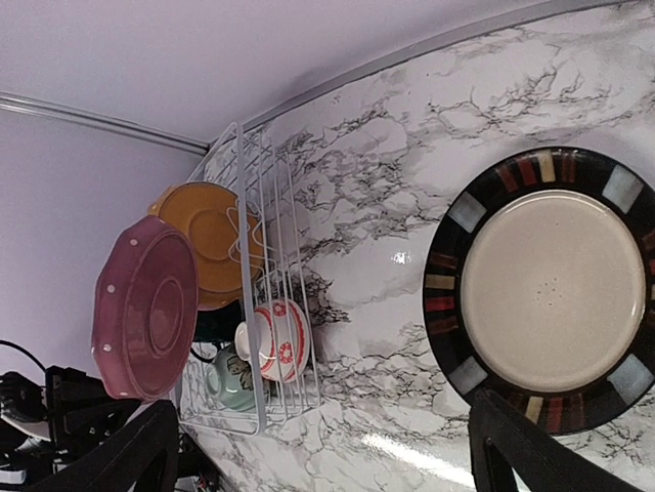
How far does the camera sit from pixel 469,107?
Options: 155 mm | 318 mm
318 mm

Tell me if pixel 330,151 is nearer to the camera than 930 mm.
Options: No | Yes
Yes

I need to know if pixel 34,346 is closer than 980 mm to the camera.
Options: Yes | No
Yes

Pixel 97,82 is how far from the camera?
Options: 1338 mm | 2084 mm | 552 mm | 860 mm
552 mm

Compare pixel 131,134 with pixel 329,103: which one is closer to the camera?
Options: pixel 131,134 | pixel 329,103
pixel 329,103

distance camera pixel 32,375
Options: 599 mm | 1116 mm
599 mm

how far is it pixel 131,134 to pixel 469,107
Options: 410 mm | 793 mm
793 mm

